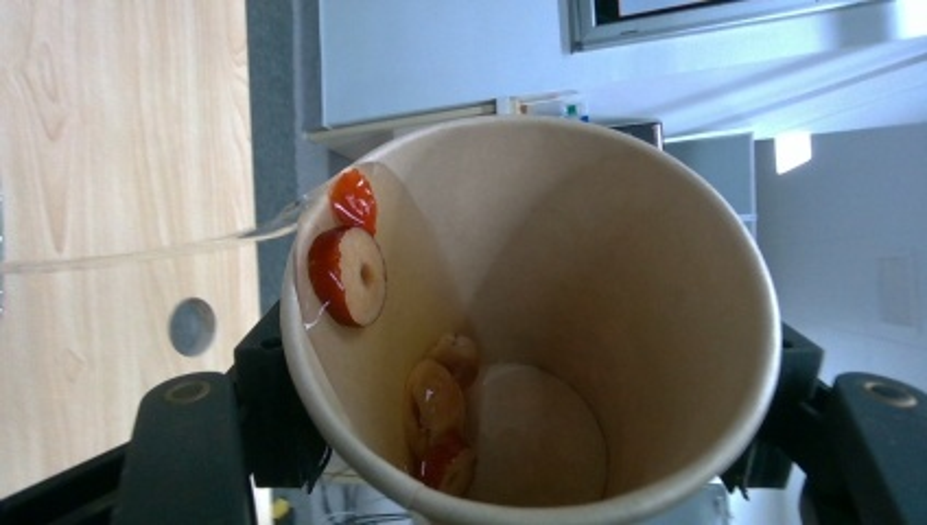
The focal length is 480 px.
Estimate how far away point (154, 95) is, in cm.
37.5
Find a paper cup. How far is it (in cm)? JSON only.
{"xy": [571, 254], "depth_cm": 11.8}
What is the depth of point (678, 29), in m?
1.30
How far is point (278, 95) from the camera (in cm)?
148.9
